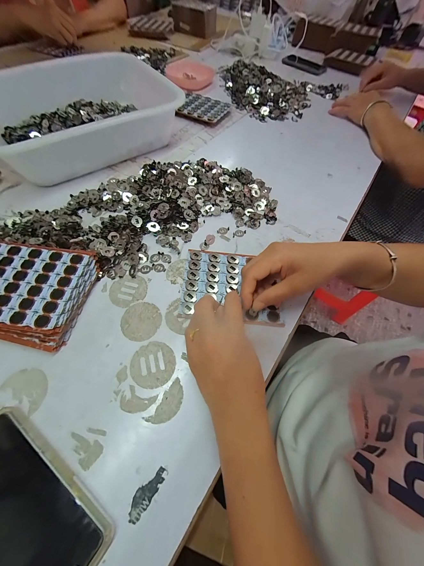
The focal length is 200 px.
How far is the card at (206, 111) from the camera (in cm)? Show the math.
Opposite edges: (185, 99), (229, 113)
Real size ≈ 12.5 cm
Apparent size = √((229 - 185)² + (113 - 99)²) = 46 px
Depth = focal length · real size / apparent size = 200 · 12.5 / 46 = 54.3 cm
